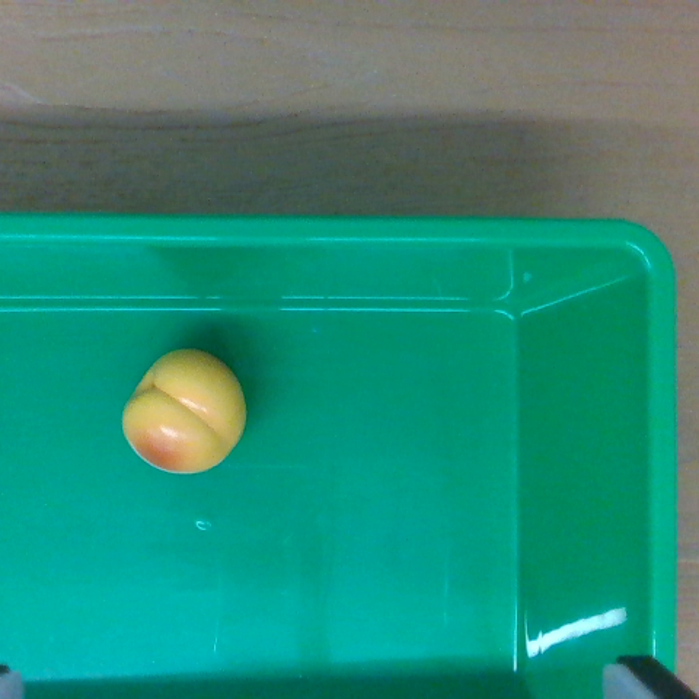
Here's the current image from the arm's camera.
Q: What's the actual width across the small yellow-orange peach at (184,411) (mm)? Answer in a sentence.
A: The small yellow-orange peach at (184,411) measures 58 millimetres across.
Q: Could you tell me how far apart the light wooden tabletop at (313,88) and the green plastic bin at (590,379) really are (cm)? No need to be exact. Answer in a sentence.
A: The green plastic bin at (590,379) lies at a distance from the light wooden tabletop at (313,88) of about 21 centimetres.
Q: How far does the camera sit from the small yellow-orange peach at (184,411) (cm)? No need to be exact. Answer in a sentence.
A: The small yellow-orange peach at (184,411) appears at a camera distance of 43 centimetres.
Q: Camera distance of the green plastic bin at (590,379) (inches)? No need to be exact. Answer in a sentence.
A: Looking through the camera, the green plastic bin at (590,379) is about 16 inches away.
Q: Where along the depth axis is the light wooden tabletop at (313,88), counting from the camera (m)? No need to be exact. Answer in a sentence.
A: In this image, the depth of the light wooden tabletop at (313,88) is roughly 0.48 metres.
